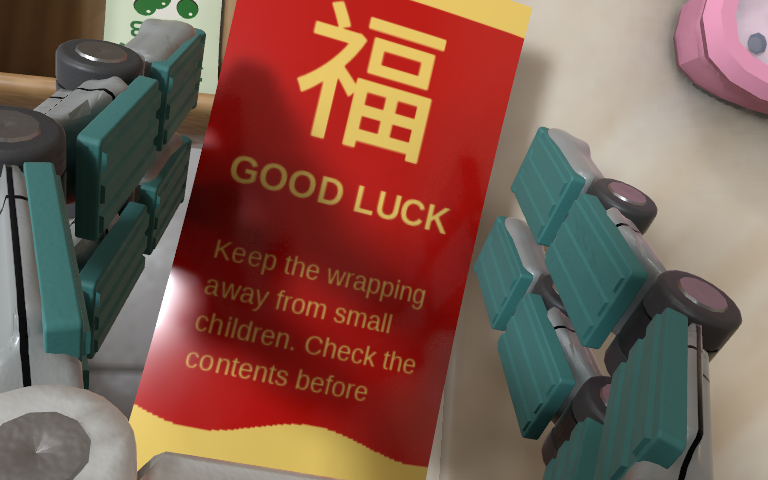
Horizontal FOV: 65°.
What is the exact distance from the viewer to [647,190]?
23.8 cm

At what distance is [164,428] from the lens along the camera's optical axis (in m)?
0.160

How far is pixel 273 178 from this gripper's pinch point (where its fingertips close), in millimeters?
29

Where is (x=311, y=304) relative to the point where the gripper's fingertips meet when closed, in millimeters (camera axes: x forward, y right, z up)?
(18, -13, -30)

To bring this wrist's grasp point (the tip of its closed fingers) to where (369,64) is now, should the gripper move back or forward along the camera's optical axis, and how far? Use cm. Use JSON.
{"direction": "forward", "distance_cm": 2.3}

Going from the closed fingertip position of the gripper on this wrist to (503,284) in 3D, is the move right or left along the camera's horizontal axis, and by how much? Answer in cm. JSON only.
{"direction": "right", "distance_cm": 3.8}

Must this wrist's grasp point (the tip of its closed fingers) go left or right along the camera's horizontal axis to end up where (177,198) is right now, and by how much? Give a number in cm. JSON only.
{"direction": "left", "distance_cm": 4.6}

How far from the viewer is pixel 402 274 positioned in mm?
172

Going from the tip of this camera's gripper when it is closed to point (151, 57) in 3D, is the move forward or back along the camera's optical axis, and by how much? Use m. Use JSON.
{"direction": "back", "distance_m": 0.031}

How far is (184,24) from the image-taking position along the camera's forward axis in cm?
13.5

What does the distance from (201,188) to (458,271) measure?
7.6cm

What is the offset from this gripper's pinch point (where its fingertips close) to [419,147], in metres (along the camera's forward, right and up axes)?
(0.025, 0.017, 0.014)

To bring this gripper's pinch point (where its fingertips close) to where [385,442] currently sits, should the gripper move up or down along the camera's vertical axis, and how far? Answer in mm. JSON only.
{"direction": "down", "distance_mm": 70}

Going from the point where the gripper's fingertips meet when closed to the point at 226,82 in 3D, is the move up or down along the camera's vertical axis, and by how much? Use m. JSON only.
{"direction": "up", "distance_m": 0.031}

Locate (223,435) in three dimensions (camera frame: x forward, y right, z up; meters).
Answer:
(0.162, -0.043, -0.053)

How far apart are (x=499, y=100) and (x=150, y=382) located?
0.416ft

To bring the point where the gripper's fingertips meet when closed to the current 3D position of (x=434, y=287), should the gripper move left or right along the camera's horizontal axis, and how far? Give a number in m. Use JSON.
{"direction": "right", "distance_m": 0.022}

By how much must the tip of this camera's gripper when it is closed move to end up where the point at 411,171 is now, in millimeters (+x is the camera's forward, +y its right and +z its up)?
(24, 15, 7)

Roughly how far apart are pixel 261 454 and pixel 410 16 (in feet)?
0.427

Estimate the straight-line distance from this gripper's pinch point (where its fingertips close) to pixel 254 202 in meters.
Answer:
0.033
